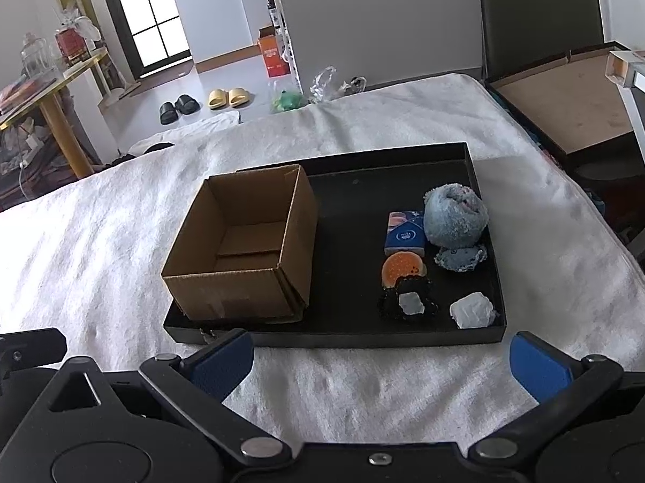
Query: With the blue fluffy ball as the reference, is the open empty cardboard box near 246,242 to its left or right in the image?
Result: left
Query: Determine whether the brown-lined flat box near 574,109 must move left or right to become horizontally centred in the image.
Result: left
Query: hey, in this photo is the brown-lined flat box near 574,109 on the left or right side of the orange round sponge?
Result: right
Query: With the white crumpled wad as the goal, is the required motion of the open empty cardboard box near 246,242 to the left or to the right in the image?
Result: right
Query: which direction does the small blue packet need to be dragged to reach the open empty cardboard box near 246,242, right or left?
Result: left
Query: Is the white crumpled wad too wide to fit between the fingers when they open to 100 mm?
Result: nope
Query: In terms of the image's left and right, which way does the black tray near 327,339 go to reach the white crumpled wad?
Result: right
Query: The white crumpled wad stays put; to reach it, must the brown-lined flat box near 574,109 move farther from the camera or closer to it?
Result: closer
